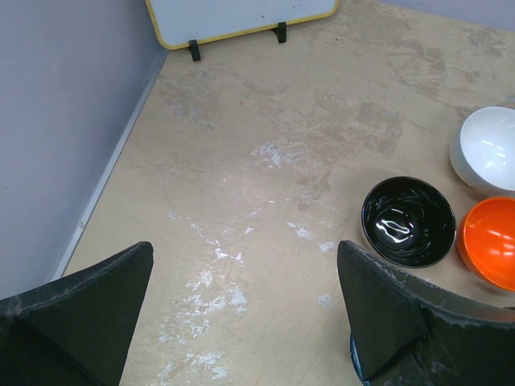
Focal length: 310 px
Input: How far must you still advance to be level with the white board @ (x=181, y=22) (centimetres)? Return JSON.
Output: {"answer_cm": 42.9}
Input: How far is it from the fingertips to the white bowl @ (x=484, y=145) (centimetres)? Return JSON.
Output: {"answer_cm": 43.8}
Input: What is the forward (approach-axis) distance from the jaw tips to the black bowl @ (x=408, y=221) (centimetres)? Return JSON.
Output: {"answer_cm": 16.6}
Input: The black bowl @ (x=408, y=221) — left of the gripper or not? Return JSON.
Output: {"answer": false}
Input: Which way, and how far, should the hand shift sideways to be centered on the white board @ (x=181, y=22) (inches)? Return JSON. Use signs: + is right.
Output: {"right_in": -4.3}
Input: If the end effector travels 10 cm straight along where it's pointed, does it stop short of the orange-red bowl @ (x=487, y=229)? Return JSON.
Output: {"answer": true}
